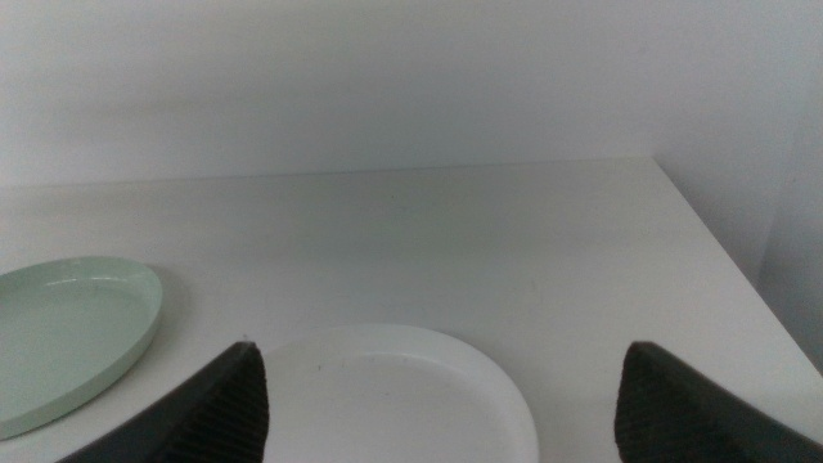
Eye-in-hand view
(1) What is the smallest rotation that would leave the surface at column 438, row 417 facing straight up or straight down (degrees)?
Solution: Approximately 1°.
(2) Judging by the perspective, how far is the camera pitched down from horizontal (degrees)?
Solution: Approximately 29°.
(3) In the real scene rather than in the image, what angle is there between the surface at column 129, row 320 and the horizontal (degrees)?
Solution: Approximately 0°.
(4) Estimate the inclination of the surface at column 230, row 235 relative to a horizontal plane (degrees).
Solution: Approximately 0°.
